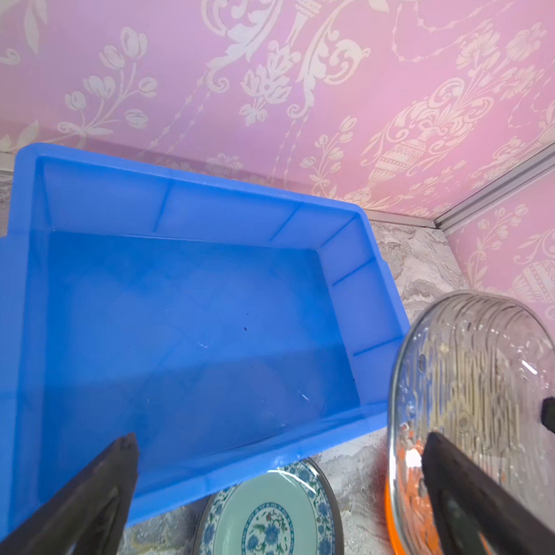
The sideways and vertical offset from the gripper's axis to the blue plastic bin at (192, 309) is 93 millimeters left and 95 millimeters down.
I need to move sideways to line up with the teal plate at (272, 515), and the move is 7 millimeters left.
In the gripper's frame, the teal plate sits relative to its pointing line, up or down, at 238 millimeters down.
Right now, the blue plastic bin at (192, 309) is 256 millimeters from the gripper tips.
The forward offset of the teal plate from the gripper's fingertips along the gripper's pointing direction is 104 millimeters.
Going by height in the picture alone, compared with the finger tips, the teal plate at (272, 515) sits lower.
